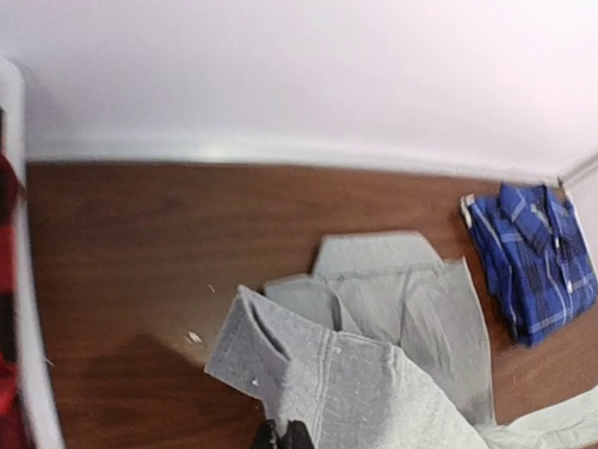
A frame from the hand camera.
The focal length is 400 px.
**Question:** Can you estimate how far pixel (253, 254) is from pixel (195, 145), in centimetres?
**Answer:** 13.4 centimetres

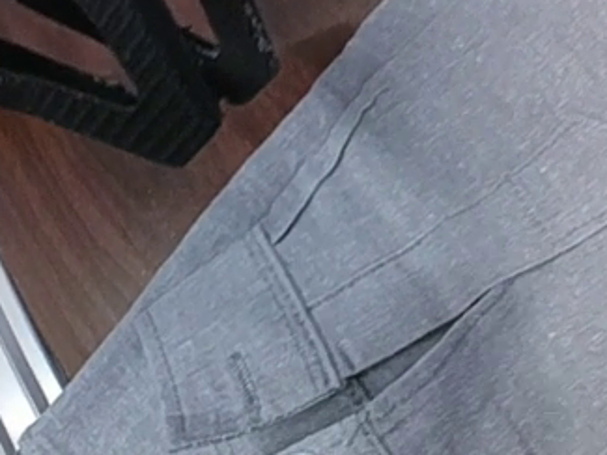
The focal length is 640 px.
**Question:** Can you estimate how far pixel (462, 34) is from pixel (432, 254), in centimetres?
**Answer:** 6.3 centimetres

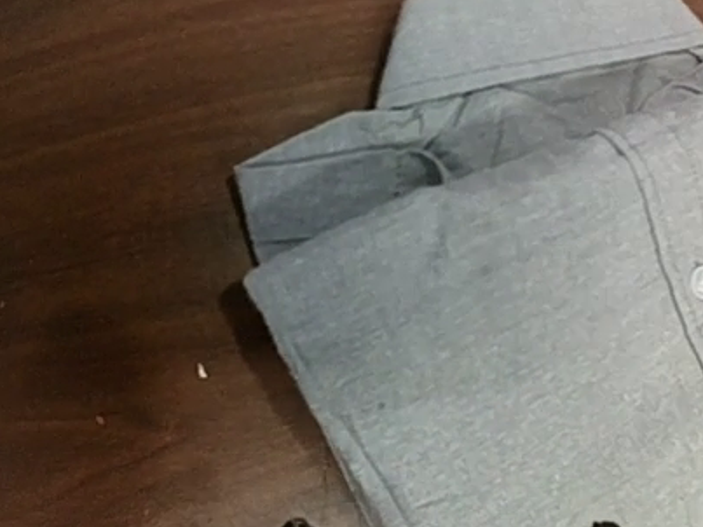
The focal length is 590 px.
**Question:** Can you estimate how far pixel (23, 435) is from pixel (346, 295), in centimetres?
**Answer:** 11.9 centimetres

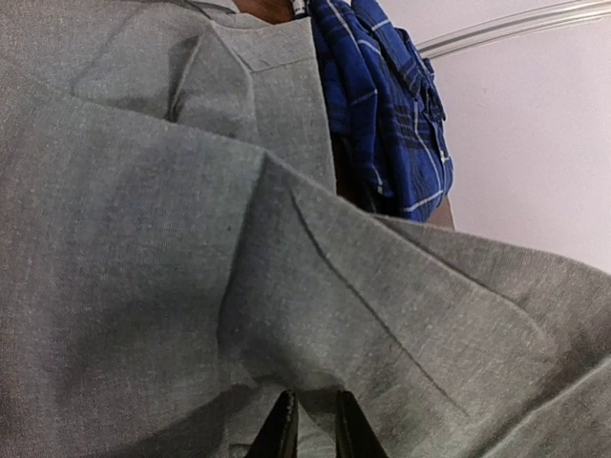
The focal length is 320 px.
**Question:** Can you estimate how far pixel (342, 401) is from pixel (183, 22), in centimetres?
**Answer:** 15.3 centimetres

